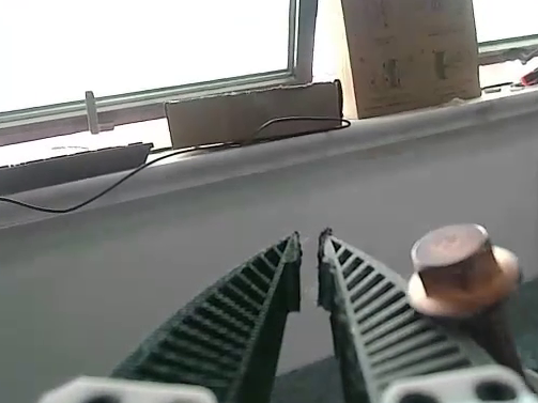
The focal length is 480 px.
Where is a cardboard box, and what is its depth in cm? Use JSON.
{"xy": [403, 21], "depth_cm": 60.4}
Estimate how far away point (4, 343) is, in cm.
44.8
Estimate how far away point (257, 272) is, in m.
0.109
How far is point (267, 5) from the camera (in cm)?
92.8
